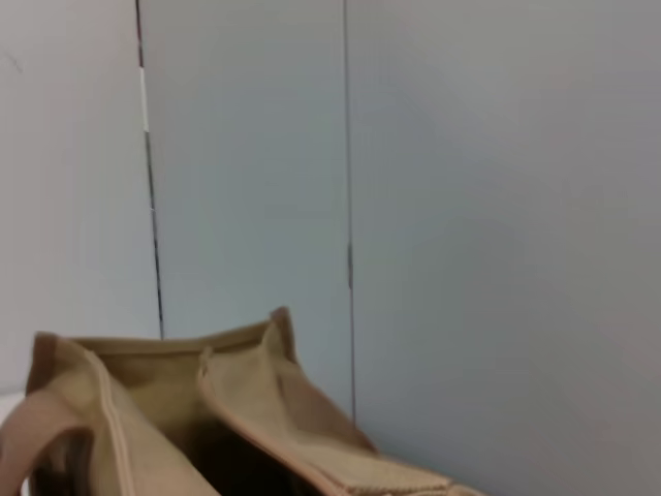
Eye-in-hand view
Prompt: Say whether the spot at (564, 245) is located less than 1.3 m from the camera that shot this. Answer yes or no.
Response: yes

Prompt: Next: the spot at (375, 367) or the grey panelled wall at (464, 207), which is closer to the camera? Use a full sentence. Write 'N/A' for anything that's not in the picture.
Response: Of the spot at (375, 367) and the grey panelled wall at (464, 207), nearest the camera position is the grey panelled wall at (464, 207).

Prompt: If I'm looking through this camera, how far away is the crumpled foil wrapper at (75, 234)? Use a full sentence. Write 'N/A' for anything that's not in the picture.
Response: N/A

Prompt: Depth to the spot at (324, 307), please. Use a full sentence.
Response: The z-distance from the camera to the spot at (324, 307) is 0.750 m.

